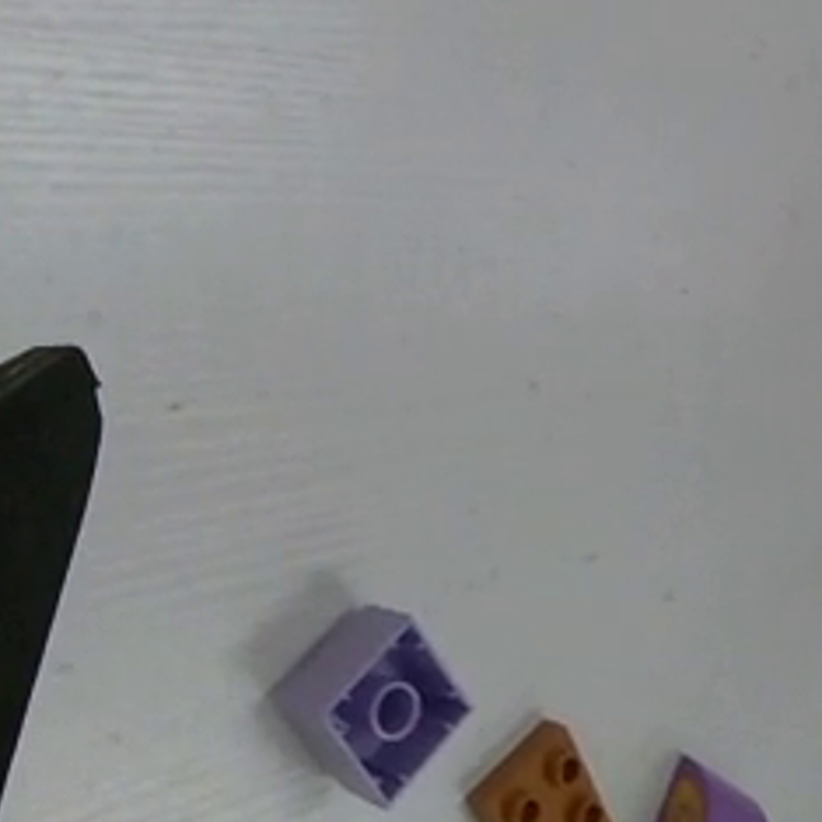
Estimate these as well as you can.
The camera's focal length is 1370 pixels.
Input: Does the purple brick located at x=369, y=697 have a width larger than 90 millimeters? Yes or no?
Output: No
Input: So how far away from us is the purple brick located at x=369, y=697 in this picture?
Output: 31.3 centimeters
